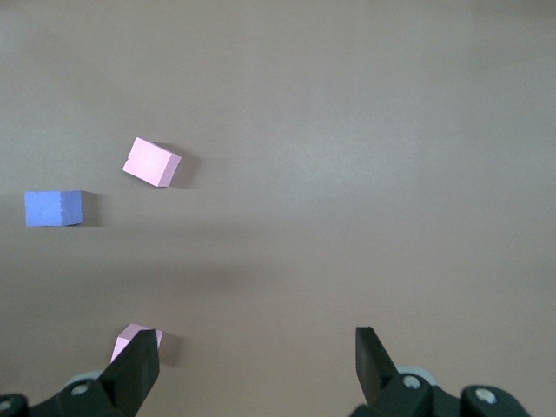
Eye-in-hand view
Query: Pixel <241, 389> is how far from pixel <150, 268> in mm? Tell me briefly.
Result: Around 289mm.
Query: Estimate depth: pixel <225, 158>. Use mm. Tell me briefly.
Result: 604mm from the camera.
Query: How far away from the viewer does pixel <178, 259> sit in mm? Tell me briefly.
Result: About 619mm from the camera.
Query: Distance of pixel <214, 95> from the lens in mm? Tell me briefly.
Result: That's 594mm.
